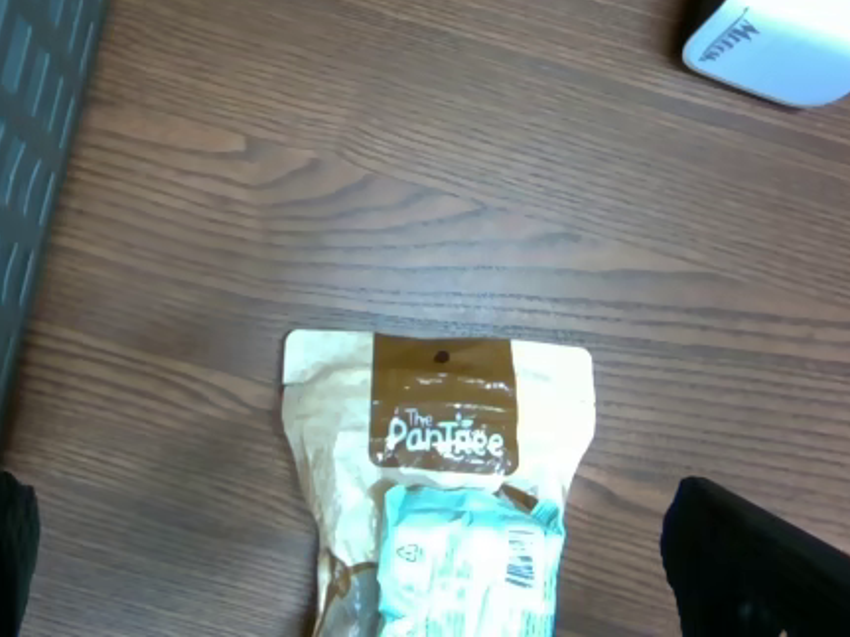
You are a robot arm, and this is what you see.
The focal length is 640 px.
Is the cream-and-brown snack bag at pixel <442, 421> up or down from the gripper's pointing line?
down
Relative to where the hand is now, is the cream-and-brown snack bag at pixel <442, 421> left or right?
right
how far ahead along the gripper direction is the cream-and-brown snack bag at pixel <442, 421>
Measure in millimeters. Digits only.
168
